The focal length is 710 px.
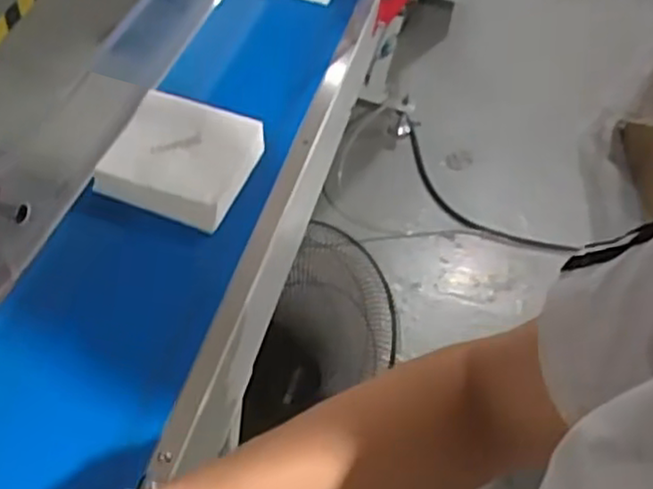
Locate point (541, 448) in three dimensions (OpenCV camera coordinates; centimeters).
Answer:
(11.6, 11.0, 39.0)

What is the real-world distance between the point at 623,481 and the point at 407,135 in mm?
1797

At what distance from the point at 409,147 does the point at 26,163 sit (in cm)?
109.6

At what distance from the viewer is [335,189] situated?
5.853 feet

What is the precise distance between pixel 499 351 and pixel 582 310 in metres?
0.08

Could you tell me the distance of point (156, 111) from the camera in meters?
0.66

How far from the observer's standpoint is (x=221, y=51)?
905 mm

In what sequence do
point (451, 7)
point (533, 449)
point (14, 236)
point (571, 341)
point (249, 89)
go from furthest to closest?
point (451, 7) > point (249, 89) > point (14, 236) > point (533, 449) > point (571, 341)

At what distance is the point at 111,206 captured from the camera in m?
0.61

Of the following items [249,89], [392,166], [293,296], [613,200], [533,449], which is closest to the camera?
[533,449]

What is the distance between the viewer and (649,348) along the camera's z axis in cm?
26.7

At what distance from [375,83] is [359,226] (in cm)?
41.0

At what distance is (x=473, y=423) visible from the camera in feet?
1.27

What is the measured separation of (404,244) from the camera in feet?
5.77

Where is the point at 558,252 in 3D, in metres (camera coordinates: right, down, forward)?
(0.565, 0.018, 1.763)

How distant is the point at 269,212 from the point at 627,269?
0.44m

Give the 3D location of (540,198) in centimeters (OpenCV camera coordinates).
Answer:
(60.8, -13.1, 206.0)

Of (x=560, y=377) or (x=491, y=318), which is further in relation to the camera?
(x=491, y=318)

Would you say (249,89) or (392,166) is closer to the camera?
(249,89)

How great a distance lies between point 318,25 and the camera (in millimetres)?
875

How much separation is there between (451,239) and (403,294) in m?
0.23

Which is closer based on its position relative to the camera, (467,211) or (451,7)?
(467,211)

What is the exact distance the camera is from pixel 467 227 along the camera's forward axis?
5.991 feet
